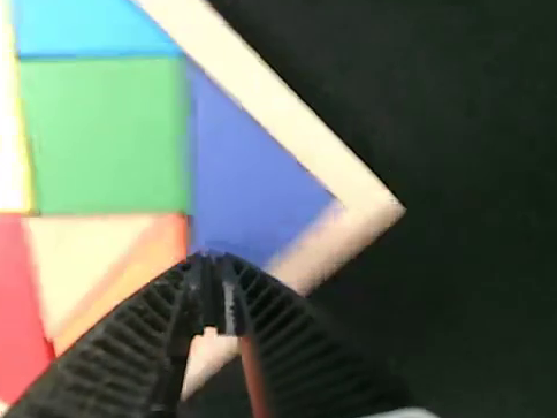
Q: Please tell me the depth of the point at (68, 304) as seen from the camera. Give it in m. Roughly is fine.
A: Depth: 0.14 meters.
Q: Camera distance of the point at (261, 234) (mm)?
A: Roughly 134 millimeters.
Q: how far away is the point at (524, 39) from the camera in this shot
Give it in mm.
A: 122 millimeters.
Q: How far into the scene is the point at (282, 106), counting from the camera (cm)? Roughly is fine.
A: About 12 centimeters.
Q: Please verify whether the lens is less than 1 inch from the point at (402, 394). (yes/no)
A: no
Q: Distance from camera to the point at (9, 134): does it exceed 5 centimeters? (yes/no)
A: yes
